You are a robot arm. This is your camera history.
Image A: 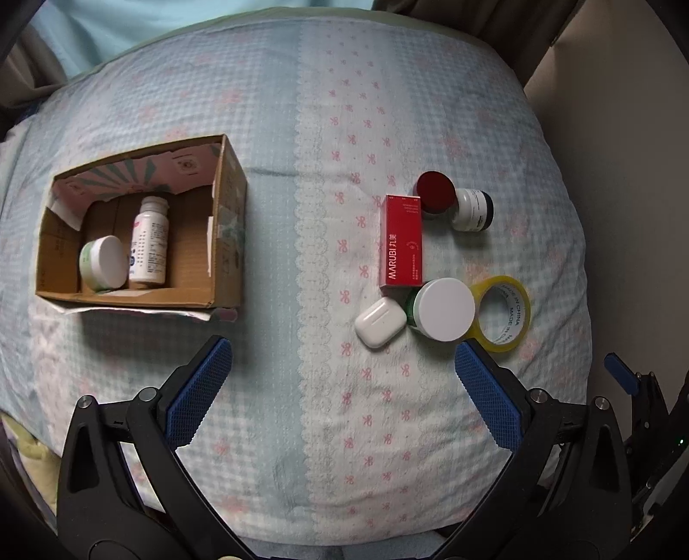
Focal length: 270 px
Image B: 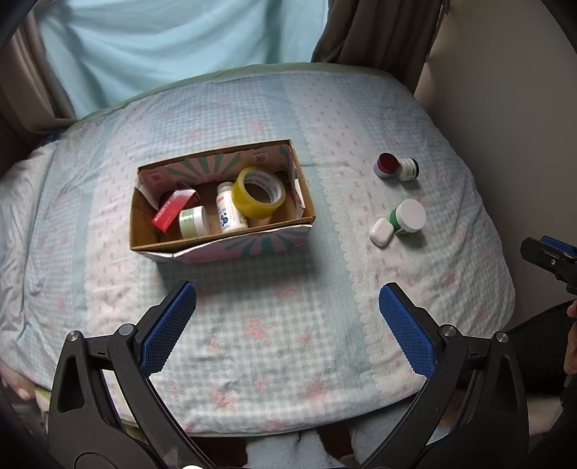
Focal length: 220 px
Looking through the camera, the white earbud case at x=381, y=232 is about eighteen inches away.
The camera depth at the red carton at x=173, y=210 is sixteen inches.
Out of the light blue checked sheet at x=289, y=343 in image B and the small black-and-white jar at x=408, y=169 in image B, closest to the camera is the light blue checked sheet.
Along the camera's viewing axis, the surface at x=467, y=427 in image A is eleven inches out.
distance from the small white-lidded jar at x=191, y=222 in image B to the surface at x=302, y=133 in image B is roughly fourteen inches
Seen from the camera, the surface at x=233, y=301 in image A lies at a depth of ten inches.
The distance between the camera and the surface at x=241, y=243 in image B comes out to fifteen inches.
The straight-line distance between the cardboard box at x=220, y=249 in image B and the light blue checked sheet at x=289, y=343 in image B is eight inches.
